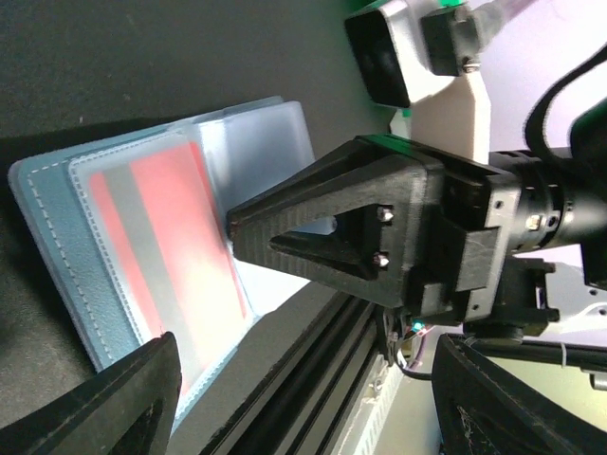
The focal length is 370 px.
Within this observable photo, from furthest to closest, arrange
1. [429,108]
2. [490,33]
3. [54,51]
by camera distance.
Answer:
[429,108], [490,33], [54,51]

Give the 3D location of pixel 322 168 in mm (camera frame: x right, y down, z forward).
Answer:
(8, -28, 171)

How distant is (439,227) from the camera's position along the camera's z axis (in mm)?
149

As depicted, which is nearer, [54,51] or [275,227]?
[54,51]

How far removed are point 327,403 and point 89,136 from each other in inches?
8.97

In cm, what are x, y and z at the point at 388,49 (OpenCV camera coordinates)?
(3.3, -7.0, 14.4)

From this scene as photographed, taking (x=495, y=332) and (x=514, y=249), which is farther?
(x=495, y=332)

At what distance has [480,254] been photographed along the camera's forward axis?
140mm

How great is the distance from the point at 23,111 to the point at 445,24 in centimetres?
13.6

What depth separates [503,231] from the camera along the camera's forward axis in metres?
0.138

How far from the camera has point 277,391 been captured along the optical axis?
230mm

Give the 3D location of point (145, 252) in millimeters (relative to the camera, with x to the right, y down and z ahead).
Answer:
(-53, 7, 123)

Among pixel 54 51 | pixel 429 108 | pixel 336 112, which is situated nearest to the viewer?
pixel 54 51

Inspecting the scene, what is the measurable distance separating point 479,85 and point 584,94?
21.95 inches

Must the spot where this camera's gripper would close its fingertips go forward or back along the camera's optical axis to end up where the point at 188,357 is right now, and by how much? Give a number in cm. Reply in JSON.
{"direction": "forward", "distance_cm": 4.3}

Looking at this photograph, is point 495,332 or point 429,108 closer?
point 429,108

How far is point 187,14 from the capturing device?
158mm

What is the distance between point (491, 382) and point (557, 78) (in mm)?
668

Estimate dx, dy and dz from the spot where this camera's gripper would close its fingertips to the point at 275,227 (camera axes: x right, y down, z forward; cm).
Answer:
(-1.2, -3.4, 5.7)

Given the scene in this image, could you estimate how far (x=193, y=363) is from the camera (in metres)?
0.142

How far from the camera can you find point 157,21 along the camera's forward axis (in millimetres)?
144

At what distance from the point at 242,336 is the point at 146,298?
62mm

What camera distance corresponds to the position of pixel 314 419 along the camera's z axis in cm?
24.7

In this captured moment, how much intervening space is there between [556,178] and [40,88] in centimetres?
20.5

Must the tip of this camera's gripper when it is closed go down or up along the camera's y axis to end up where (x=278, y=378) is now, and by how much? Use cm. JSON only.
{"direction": "down", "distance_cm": 5.8}

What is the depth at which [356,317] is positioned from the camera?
32.1 centimetres

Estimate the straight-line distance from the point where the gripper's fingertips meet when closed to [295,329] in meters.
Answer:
0.138
